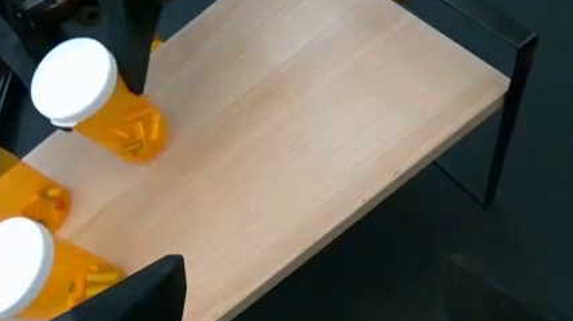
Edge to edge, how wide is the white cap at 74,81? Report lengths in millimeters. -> 44 millimeters
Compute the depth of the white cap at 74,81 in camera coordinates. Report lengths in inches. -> 8.1 inches
